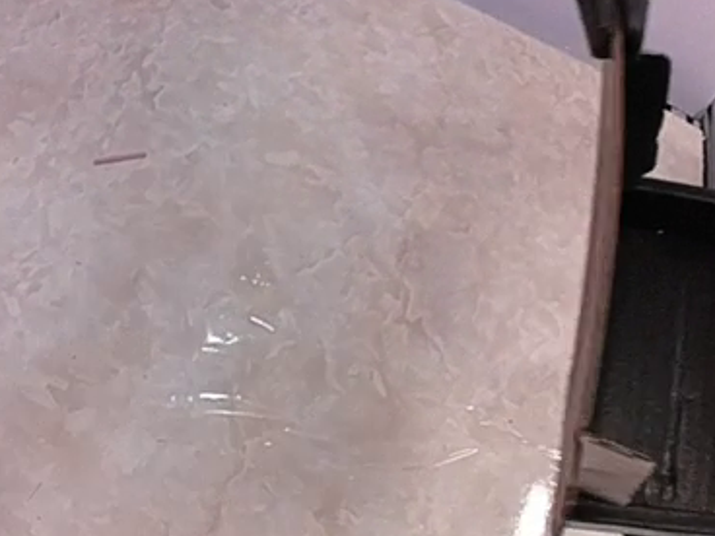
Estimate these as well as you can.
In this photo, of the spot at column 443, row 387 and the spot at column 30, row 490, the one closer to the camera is the spot at column 30, row 490.
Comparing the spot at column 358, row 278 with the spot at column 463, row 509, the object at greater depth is the spot at column 358, row 278.
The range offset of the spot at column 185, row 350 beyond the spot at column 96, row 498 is 6 centimetres.
